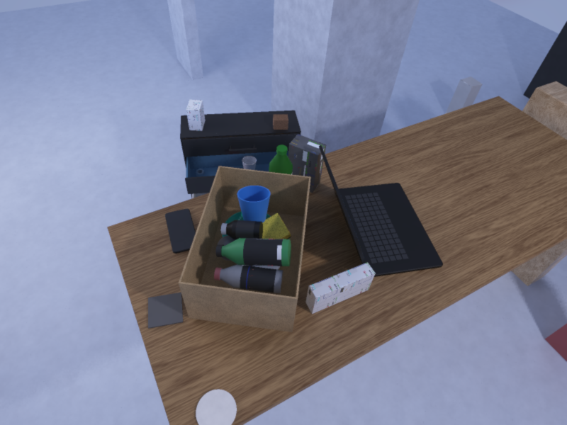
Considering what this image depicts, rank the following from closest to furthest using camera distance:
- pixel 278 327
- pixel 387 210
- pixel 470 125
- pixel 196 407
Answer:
pixel 196 407 → pixel 278 327 → pixel 387 210 → pixel 470 125

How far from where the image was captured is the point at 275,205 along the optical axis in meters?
1.17

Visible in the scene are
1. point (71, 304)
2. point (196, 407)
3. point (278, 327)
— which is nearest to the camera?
point (196, 407)

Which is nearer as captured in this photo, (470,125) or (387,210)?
(387,210)

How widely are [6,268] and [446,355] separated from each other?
2.21 meters

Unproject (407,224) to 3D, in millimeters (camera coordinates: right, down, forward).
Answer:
(382, 38, 1176)

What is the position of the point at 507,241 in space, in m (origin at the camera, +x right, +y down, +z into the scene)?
(0.684, 0.090, 1.167)

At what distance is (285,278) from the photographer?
1041 millimetres

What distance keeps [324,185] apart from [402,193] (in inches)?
10.14

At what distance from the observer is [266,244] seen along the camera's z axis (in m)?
0.89

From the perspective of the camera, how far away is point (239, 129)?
188.2 centimetres

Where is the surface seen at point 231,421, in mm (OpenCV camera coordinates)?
(-110, 440, 807)

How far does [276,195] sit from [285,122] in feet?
2.72

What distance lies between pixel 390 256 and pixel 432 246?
13.9 centimetres

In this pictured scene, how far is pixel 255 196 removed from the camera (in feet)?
3.46

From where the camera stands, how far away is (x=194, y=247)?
35.80 inches

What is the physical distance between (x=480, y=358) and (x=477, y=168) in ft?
3.08

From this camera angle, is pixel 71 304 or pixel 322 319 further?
pixel 71 304

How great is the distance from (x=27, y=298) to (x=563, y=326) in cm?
250.2

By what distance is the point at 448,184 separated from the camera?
1321 mm

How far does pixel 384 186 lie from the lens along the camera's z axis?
4.202ft

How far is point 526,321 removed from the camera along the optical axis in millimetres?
1901

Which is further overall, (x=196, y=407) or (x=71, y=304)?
(x=71, y=304)
